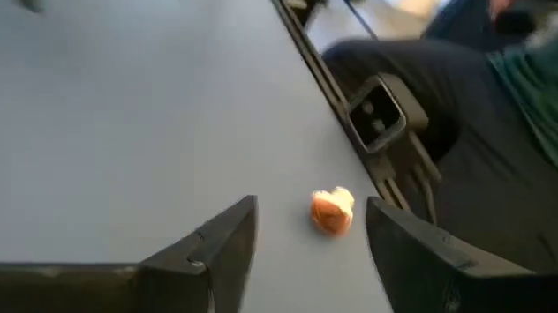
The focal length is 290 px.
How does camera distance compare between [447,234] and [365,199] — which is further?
[365,199]

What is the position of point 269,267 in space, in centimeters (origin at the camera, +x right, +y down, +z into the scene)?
(-0.5, 6.2, 15.9)

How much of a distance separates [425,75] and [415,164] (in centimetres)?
37.0

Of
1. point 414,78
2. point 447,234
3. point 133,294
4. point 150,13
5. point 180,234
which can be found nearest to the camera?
point 133,294

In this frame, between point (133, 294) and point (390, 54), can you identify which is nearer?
point (133, 294)

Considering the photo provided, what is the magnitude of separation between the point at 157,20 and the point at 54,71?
0.303 ft

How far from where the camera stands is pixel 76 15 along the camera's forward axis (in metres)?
0.207

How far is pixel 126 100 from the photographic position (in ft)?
0.604

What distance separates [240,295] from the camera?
84 millimetres

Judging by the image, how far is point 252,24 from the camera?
0.931 ft

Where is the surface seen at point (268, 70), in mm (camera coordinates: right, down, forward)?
(-9, -75, 253)

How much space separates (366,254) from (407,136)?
0.086 m

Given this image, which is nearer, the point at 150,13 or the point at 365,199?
the point at 365,199

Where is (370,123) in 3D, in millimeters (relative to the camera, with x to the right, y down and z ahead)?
(69, -25, 215)

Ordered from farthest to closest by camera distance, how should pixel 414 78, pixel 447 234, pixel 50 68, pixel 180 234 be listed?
pixel 414 78 > pixel 50 68 > pixel 180 234 > pixel 447 234

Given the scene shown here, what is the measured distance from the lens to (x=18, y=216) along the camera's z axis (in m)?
0.130

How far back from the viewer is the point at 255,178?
18.7 centimetres

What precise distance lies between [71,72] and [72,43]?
28 mm

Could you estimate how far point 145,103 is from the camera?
18.8cm

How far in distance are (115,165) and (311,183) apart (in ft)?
0.402

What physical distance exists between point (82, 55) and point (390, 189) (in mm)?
239

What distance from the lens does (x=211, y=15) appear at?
26.6 cm

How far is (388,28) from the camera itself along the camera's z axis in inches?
85.84
